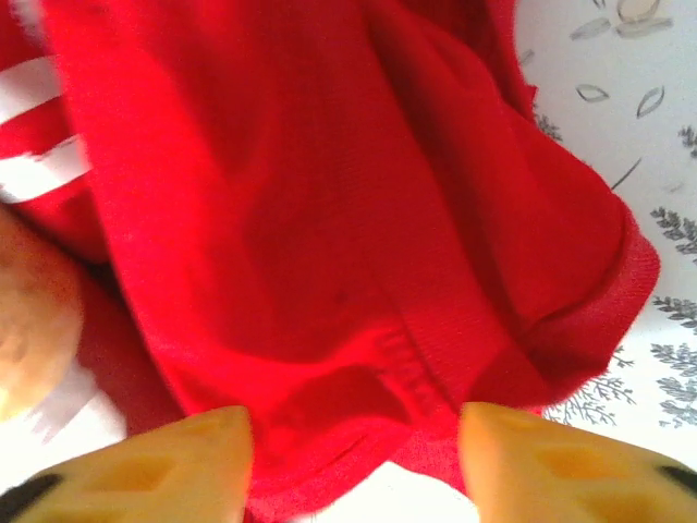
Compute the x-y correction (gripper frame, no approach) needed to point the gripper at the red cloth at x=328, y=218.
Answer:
Left 0.6 centimetres and up 4.2 centimetres.
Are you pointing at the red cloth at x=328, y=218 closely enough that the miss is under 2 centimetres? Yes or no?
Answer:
No.
